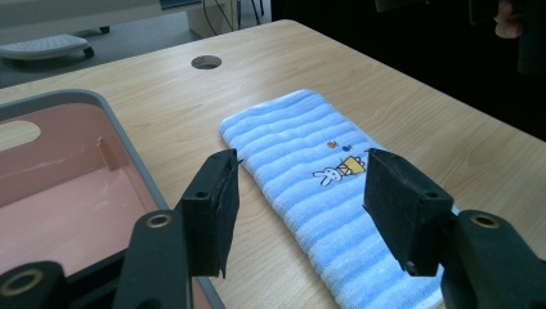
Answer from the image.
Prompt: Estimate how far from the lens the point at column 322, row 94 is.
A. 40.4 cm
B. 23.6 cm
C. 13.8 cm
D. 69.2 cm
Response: A

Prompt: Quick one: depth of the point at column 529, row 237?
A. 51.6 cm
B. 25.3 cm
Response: B

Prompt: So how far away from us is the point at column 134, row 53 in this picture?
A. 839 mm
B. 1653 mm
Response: B

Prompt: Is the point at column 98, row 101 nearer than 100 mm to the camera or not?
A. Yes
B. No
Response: B

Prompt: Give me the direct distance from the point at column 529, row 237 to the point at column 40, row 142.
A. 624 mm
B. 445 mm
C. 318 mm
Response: B

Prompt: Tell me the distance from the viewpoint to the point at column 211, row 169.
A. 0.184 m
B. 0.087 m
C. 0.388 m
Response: B

